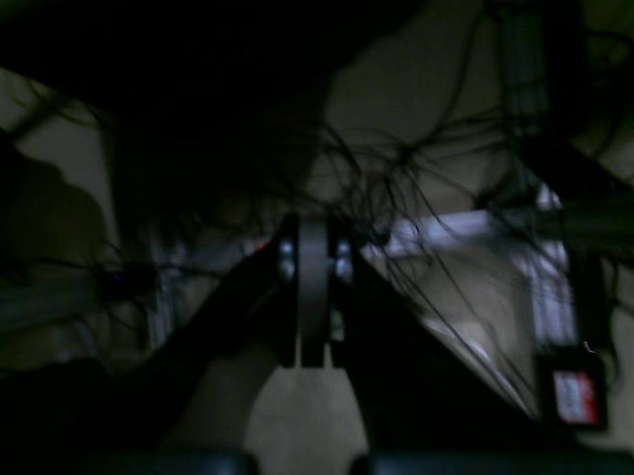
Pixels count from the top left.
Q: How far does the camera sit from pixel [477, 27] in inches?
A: approx. 22.5 inches
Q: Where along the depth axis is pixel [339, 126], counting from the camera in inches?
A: approx. 25.0 inches
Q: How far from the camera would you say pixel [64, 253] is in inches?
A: approx. 31.6 inches
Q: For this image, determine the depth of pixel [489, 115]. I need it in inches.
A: approx. 22.6 inches
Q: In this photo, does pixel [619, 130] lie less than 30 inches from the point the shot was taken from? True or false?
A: true
